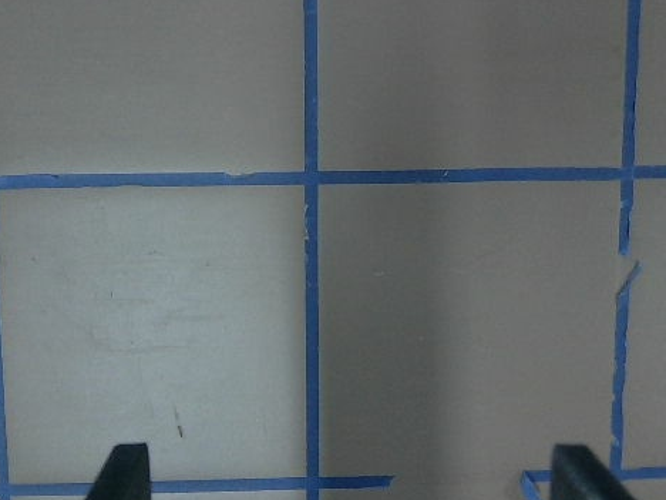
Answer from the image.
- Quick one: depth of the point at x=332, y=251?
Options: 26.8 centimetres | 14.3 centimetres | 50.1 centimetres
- 50.1 centimetres
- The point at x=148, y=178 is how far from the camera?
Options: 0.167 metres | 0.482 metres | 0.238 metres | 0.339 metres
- 0.482 metres
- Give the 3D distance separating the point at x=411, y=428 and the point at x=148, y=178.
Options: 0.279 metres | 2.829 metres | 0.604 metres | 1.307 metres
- 0.279 metres
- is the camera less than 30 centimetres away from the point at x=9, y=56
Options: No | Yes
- No
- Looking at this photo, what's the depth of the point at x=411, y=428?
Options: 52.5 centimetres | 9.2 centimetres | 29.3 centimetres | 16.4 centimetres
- 52.5 centimetres
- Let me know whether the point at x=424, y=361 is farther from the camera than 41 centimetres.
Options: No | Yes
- Yes
